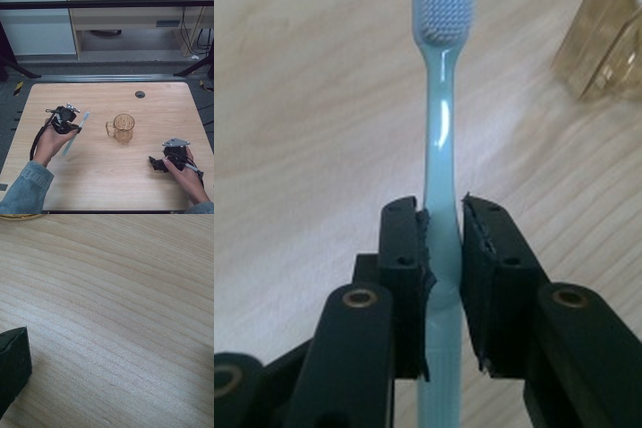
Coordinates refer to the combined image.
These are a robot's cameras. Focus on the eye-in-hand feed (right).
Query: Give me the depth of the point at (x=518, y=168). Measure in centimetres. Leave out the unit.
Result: 21.1
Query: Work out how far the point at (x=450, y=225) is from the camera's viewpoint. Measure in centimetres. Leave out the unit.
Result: 10.2
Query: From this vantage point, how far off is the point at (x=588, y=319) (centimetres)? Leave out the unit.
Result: 7.0
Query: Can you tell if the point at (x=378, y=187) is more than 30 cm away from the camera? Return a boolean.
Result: False
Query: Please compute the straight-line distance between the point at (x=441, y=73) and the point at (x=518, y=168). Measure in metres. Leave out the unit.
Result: 0.120
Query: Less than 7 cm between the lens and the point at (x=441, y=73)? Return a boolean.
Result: False
